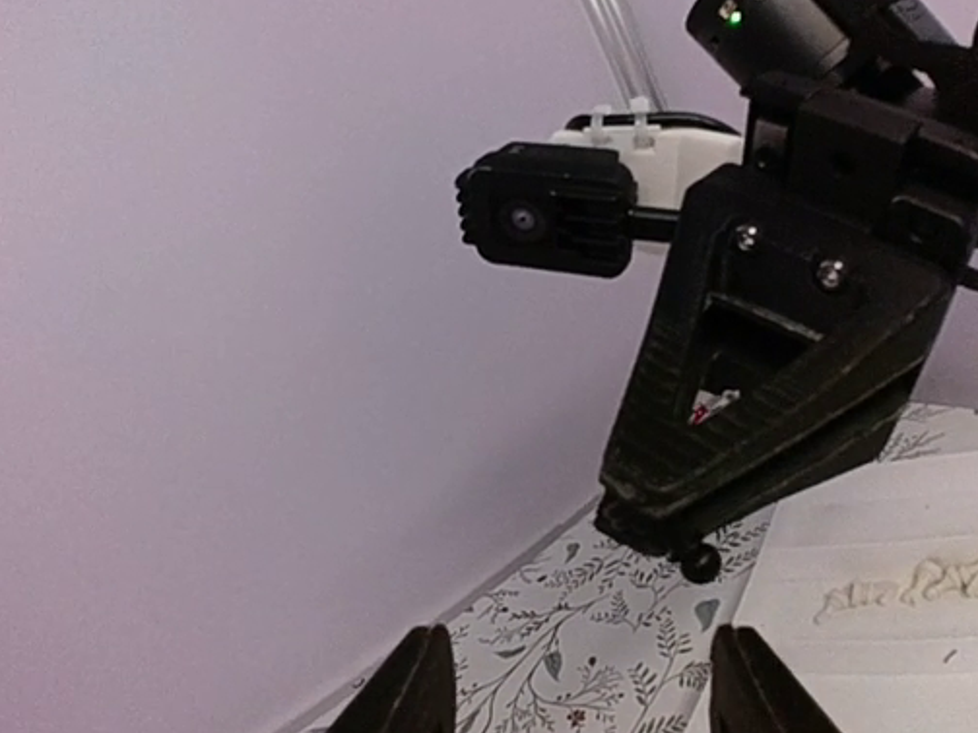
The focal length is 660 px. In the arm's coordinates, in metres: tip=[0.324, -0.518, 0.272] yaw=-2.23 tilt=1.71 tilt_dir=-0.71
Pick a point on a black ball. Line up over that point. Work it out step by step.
Black ball: pixel (697, 559)
Going straight down, the gripper lands: below the picture
Error right in the picture ~ 0.020 m
Error up in the picture ~ 0.025 m
Picture right, in the arm's axes = (cos(yaw), sin(yaw)) = (cos(-2.23), sin(-2.23)) = (-0.612, -0.790)
Picture up, in the arm's axes = (-sin(yaw), cos(yaw)) = (0.790, -0.612)
Move = error right * picture right + error up * picture up = 0.020 * (-0.612, -0.790) + 0.025 * (0.790, -0.612) = (0.008, -0.031) m
New position = tip + move = (0.324, -0.518) + (0.008, -0.031) = (0.332, -0.549) m
Length of the move = sqrt(0.008**2 + (-0.031)**2) = 0.032 m
Lined up already (within 0.02 m)? 0.032 >= 0.02, so no
